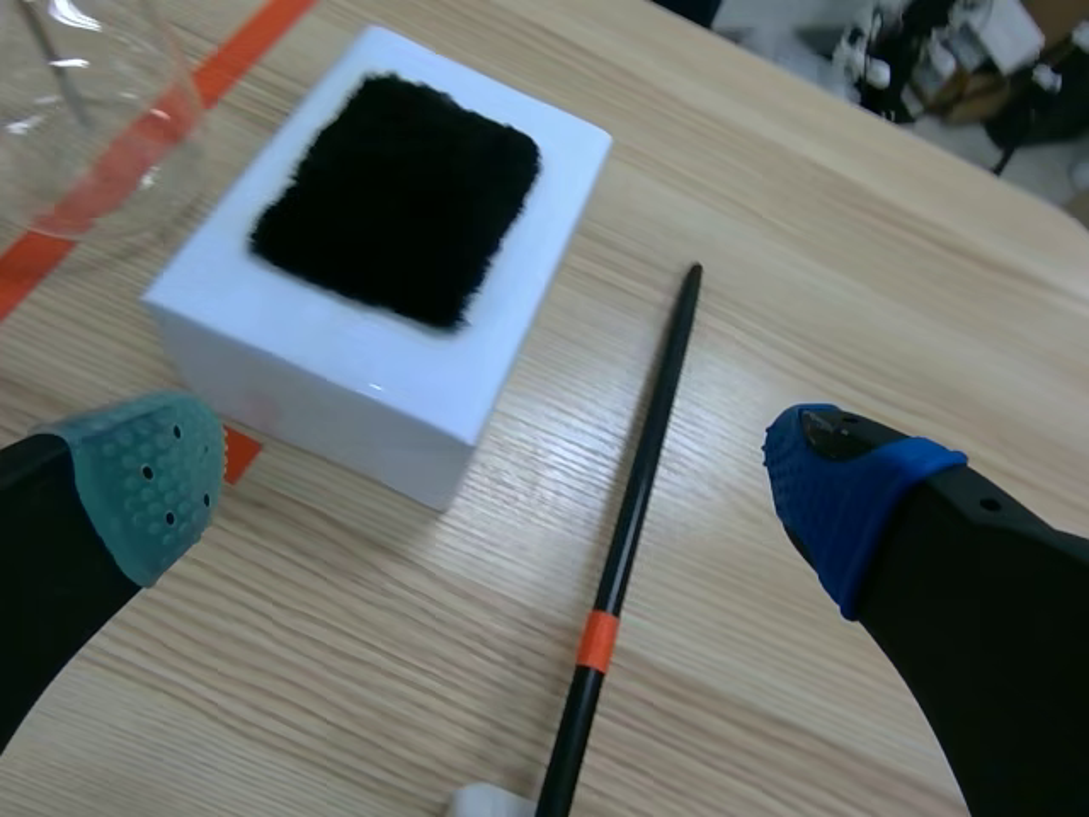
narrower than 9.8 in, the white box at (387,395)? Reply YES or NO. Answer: YES
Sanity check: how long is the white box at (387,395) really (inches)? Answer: 6.4 in
